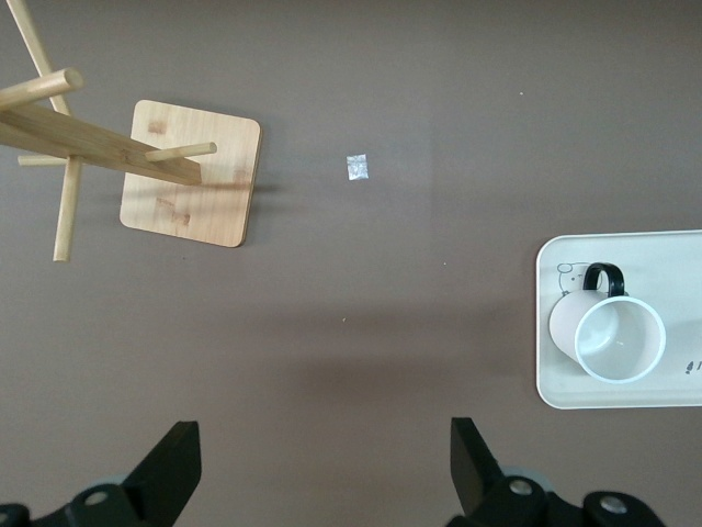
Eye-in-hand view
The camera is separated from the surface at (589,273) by 51.7 centimetres.
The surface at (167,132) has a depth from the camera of 52.9 centimetres.
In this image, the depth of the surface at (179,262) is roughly 55.0 centimetres.
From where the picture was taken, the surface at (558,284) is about 52.9 centimetres away.
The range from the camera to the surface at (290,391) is 55.7 centimetres.
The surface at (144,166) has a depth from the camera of 40.1 centimetres.
